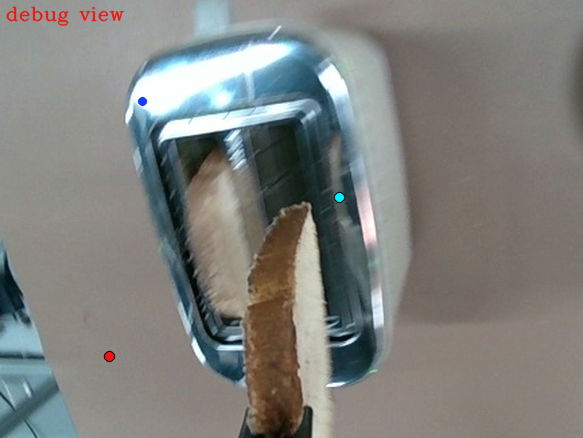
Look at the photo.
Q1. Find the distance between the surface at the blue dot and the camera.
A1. 33.5 cm

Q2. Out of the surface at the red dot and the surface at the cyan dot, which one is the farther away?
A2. the surface at the red dot

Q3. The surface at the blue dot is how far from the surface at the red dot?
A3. 44.7 cm

